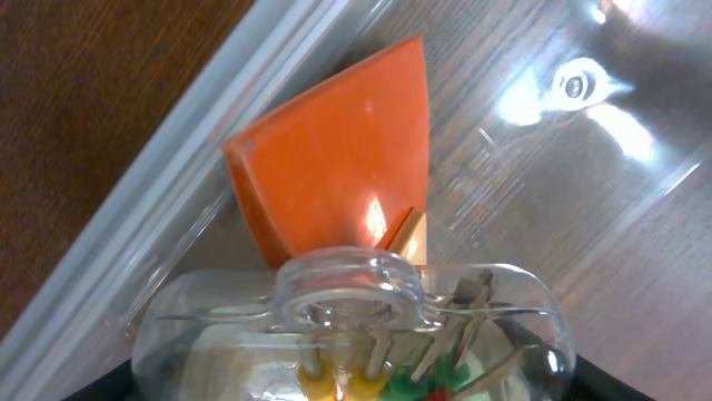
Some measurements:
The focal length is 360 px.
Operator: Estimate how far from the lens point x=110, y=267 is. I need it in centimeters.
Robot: 14.8 cm
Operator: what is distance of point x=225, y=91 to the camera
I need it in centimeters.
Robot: 13.3 cm
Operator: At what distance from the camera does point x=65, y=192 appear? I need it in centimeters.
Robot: 13.6 cm
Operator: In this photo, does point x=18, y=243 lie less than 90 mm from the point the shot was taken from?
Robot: no
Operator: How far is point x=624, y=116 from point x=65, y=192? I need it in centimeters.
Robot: 23.7 cm
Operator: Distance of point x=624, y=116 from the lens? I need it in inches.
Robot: 6.4 in
